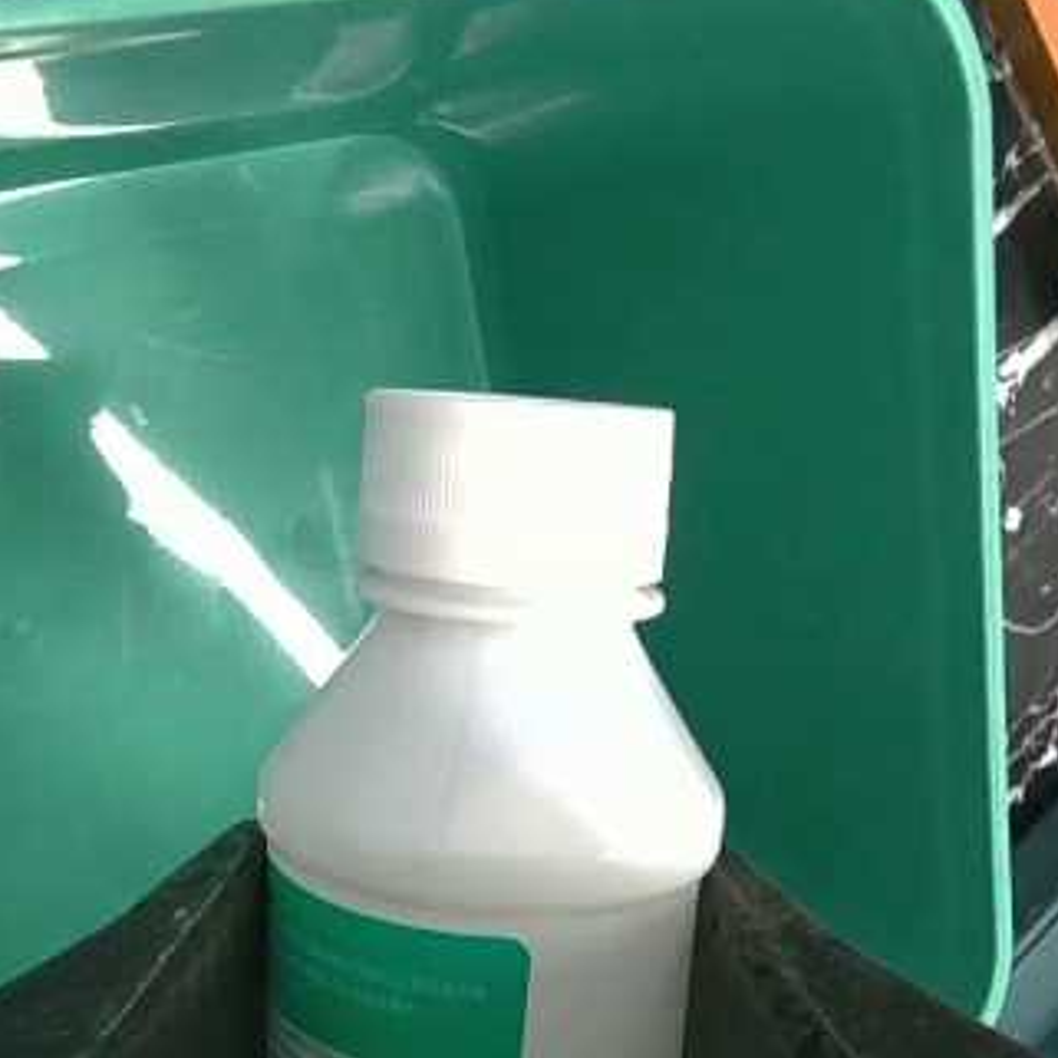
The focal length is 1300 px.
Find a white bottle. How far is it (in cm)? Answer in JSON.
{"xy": [492, 805], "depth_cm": 10.9}
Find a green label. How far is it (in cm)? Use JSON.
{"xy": [397, 997], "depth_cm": 11.2}
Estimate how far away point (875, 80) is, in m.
0.152
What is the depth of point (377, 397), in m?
0.115
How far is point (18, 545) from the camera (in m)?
0.225
